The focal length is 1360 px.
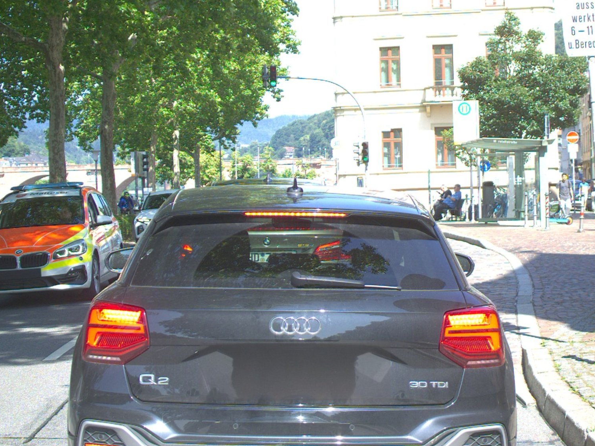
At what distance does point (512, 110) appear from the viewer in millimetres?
42925

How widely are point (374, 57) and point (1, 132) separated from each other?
25.3 m

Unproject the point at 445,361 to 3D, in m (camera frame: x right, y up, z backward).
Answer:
(0.53, -0.50, -4.91)

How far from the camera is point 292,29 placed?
4835cm

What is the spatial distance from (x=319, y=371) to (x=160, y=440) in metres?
0.63

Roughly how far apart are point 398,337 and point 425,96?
64.4m

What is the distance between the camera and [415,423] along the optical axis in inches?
191

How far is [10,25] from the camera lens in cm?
3896

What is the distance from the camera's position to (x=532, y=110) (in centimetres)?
4293

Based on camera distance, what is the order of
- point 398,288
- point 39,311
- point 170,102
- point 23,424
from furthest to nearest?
point 170,102
point 39,311
point 23,424
point 398,288

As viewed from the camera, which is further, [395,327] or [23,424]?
[23,424]

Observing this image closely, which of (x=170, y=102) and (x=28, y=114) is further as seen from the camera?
(x=170, y=102)

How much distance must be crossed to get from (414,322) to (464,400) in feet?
1.19

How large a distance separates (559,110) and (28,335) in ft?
101

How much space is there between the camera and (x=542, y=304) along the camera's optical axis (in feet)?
51.0

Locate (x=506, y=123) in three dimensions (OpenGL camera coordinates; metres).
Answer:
(6.66, 3.16, -43.21)

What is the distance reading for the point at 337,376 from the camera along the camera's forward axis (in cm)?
490

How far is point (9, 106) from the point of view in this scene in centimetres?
4912

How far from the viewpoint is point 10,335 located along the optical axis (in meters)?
14.5

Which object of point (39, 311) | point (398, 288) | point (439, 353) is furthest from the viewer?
point (39, 311)

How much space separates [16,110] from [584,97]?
1987 centimetres

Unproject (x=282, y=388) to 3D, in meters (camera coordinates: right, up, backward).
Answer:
(-0.05, -0.60, -4.97)
